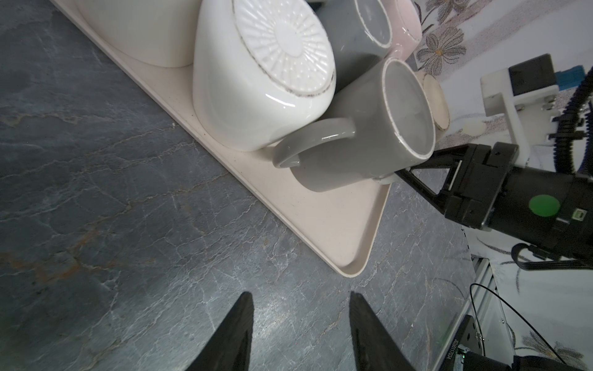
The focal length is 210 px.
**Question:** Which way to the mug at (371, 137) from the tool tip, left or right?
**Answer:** Right.

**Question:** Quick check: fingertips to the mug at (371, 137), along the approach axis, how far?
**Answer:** 7.2cm.

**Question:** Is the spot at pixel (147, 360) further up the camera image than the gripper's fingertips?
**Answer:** No.

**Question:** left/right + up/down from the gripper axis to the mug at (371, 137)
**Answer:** Right by 4.6cm, then up by 5.2cm.

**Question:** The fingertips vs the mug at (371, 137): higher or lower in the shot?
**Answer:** Lower.

